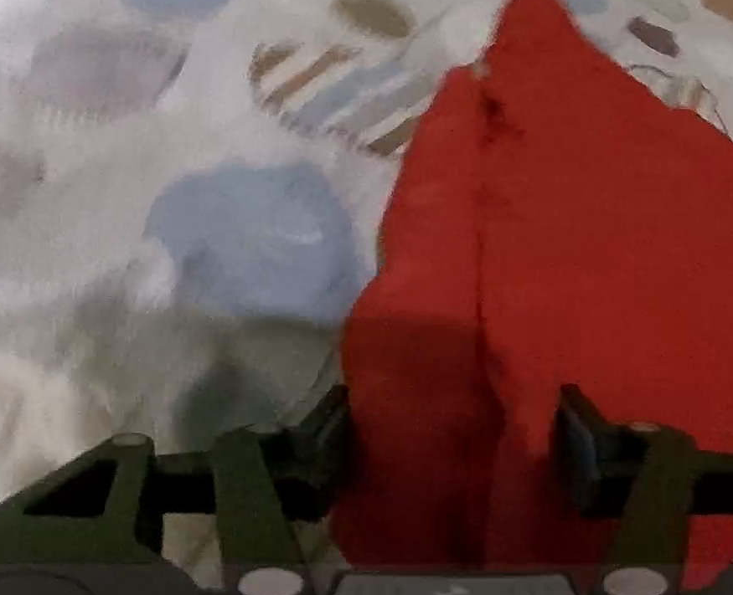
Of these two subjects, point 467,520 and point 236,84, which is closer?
point 467,520

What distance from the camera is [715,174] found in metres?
0.22

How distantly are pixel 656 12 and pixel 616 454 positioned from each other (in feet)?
1.20

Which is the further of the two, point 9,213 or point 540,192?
point 540,192

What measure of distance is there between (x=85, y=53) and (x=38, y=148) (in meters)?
0.06

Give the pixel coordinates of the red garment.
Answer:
[657,243]

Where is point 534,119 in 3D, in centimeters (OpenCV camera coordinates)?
(5.7, -6.1, 20.2)

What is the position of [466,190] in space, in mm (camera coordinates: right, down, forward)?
(29, -32, 181)

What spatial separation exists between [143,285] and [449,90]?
12.0 cm

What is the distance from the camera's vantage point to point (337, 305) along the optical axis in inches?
6.64

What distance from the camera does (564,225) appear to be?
0.600 feet

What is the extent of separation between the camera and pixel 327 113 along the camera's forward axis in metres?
0.21

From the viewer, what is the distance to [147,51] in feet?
0.68

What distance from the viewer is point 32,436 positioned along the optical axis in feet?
0.43

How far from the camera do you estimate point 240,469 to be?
95 millimetres

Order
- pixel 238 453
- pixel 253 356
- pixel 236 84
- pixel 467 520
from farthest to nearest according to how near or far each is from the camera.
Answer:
pixel 236 84, pixel 253 356, pixel 467 520, pixel 238 453

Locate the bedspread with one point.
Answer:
(112, 51)

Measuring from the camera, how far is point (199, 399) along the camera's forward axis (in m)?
0.15

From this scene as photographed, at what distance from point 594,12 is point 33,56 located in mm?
306
